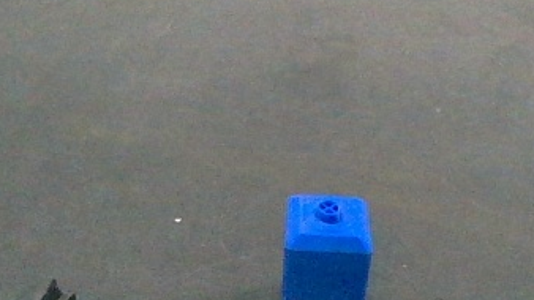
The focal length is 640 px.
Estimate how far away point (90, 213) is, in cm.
44.4
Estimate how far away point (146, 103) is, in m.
0.592
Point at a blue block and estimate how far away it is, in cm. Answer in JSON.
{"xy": [329, 239], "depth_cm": 32.3}
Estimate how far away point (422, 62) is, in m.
0.708
